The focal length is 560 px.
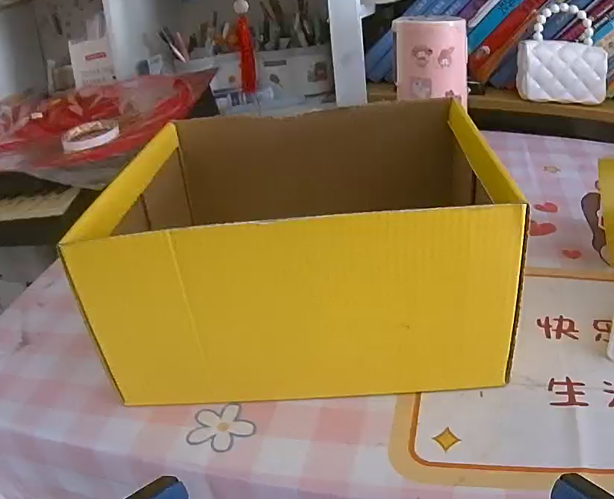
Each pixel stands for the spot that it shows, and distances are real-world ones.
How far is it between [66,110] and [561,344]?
2.587 feet

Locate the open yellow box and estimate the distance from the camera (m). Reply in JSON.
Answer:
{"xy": [294, 309], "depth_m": 0.285}

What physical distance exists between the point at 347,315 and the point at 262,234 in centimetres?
6.3

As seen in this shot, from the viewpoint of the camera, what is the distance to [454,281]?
27.2 cm

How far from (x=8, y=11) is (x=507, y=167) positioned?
1.098 m

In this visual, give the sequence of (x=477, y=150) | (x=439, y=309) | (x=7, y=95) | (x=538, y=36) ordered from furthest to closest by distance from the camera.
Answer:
(x=7, y=95) > (x=538, y=36) > (x=477, y=150) > (x=439, y=309)

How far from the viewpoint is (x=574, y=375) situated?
307 mm

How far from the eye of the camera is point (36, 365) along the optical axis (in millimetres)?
382

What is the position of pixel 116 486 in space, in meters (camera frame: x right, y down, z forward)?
(-0.123, 0.142, 0.312)

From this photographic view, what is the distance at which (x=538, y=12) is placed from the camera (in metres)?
0.677

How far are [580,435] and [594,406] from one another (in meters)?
0.025

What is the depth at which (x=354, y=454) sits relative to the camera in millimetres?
278

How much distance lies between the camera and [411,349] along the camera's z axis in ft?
0.967

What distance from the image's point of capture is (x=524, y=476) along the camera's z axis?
0.249 metres

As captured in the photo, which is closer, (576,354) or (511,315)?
(511,315)

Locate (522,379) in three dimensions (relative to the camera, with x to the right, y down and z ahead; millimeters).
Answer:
(129, 76, 310)

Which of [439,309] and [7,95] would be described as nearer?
[439,309]

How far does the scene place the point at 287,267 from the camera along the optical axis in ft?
0.895
